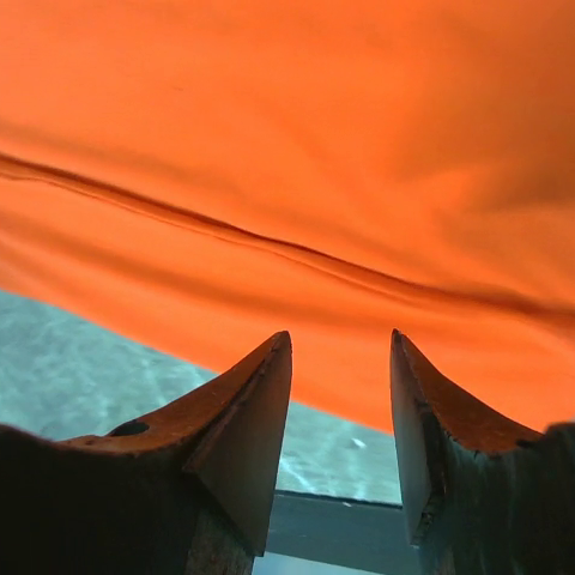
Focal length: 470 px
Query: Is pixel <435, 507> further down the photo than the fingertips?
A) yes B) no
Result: A
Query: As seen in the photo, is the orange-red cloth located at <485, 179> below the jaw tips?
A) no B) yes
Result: A
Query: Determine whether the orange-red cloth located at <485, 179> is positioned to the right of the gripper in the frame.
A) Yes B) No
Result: A
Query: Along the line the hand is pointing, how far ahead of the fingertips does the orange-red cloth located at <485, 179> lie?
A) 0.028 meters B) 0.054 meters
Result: B
